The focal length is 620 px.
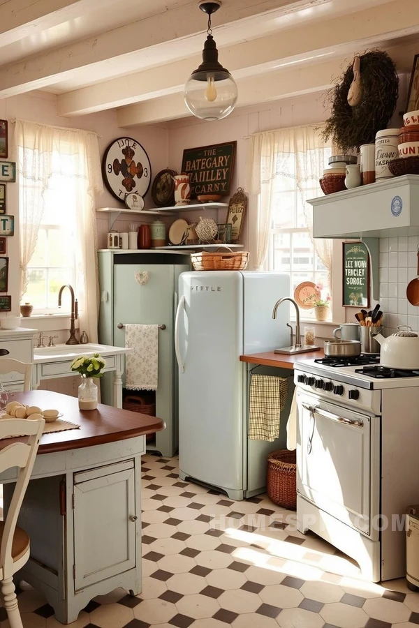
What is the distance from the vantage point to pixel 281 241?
5219 millimetres

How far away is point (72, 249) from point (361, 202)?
113 inches

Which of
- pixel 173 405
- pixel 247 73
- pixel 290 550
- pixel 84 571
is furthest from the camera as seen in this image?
pixel 173 405

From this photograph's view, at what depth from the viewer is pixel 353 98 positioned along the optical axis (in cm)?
371

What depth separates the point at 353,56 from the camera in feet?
13.3

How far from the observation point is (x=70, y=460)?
258 cm

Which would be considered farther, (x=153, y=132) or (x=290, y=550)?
(x=153, y=132)

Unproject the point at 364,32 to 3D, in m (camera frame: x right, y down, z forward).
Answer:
(0.87, -1.58, 3.48)

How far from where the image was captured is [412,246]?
374 centimetres

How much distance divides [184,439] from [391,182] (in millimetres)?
2421

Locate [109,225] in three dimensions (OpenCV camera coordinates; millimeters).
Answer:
(-921, -812, 5707)

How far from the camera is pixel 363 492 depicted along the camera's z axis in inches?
122

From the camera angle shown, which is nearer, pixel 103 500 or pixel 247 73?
pixel 103 500

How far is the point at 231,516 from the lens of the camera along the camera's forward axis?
3941mm

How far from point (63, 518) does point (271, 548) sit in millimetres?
1365

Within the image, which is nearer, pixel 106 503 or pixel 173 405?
pixel 106 503

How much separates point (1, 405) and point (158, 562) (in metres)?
1.20

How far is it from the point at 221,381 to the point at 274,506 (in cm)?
91

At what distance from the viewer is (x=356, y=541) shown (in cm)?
318

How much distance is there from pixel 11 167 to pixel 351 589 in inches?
154

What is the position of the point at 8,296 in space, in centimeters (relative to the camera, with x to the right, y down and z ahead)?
(-163, -14, 502)

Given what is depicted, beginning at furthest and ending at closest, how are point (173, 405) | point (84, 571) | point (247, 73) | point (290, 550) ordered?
point (173, 405) → point (247, 73) → point (290, 550) → point (84, 571)

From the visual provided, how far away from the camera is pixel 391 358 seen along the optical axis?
326 centimetres
